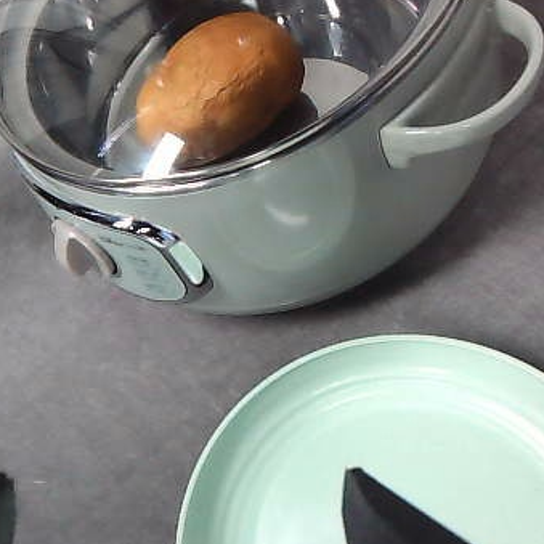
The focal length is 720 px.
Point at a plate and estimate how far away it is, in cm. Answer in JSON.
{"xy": [467, 445], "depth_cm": 33.2}
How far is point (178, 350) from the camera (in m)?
0.42
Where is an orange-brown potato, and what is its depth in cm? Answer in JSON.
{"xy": [219, 85], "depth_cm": 35.8}
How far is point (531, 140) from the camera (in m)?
0.39
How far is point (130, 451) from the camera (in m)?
0.40
